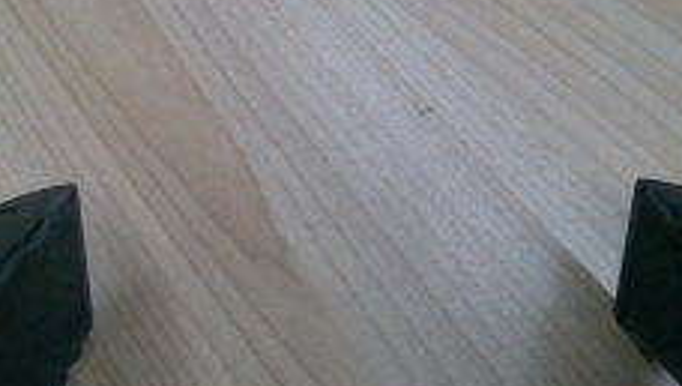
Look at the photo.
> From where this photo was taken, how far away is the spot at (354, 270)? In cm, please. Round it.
Around 10 centimetres.
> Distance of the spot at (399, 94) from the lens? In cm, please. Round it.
Around 12 centimetres.
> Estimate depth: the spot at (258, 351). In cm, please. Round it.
Around 10 centimetres.
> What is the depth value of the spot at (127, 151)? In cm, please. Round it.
Around 11 centimetres.
